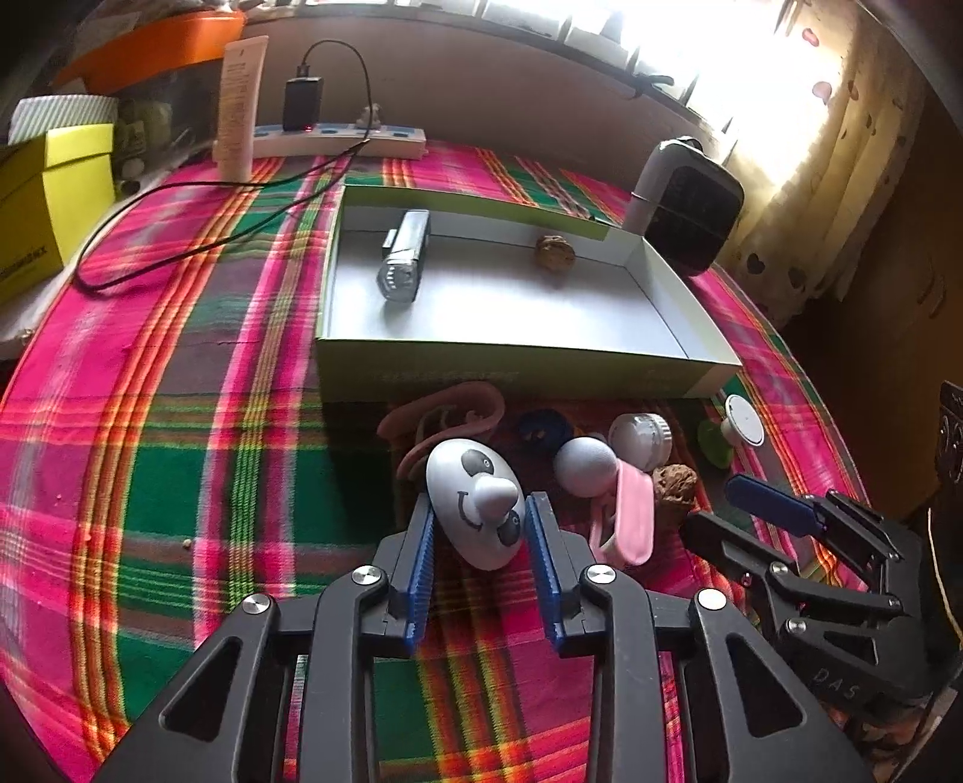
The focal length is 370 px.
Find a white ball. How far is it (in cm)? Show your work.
Location: (584, 465)
Opposite edges: (585, 436), (585, 498)
Apparent size = 498 - 436 = 62 px
Real size: about 2.4 cm
Depth = focal length * real size / apparent size = 370 * 2.4 / 62 = 14.3 cm
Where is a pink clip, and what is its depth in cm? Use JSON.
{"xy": [629, 517], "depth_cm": 12.3}
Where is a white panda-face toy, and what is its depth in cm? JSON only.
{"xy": [475, 506], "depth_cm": 10.6}
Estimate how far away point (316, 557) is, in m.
0.11
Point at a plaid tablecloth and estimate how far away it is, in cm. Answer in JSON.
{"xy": [180, 452], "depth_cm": 11.0}
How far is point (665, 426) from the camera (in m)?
0.15
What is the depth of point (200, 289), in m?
0.16
